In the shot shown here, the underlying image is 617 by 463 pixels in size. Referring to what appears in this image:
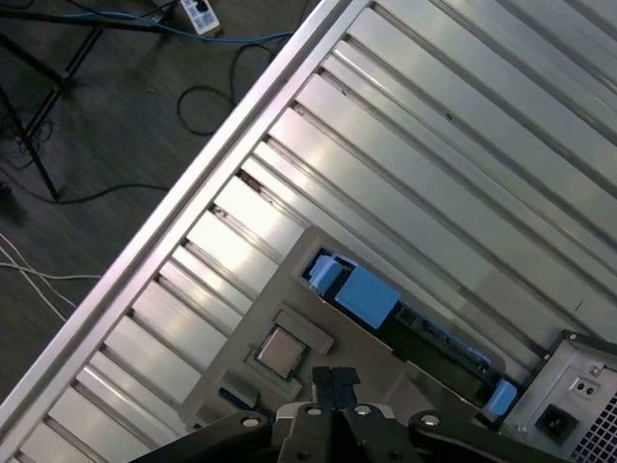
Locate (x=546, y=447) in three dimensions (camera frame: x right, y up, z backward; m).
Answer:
(0.188, -0.171, -0.300)

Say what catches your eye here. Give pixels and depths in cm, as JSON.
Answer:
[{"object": "tray", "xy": [241, 339], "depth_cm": 33.5}, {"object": "chip", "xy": [280, 351], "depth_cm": 32.7}]

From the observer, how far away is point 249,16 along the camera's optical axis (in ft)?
3.988

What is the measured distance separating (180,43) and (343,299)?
4.132 feet

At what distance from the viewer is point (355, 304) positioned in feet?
0.619

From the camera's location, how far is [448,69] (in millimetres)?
359

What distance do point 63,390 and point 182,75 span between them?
1.077 metres

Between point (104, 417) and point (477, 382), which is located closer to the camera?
point (477, 382)

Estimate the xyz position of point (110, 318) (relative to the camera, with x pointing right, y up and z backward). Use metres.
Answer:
(-0.177, -0.078, -0.343)

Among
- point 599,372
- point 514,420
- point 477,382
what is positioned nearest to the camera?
point 477,382

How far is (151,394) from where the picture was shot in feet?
1.121

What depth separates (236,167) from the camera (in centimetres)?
35.4

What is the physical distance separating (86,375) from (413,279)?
0.306m

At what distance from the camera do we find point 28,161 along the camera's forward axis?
3.861 ft

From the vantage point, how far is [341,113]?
0.356 metres

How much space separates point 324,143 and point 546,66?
22.1 cm

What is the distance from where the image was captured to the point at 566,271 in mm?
351

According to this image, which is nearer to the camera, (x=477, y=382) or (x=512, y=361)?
(x=477, y=382)
